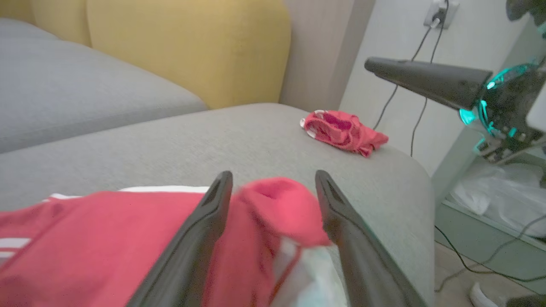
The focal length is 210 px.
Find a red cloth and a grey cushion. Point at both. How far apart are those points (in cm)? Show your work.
Red cloth: at (334, 127), depth ≈ 40.4 cm
Grey cushion: at (74, 93), depth ≈ 46.8 cm
Offset across the image ≈ 59.3 cm
Depth offset = 46.8 - 40.4 = 6.4 cm
Straight-line distance = sqrt(offset across the image^2 + depth offset^2) = sqrt(59.3^2 + 6.4^2) = 59.6 cm
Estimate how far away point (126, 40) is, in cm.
88.4
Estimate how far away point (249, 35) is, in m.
0.609
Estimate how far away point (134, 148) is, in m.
0.284
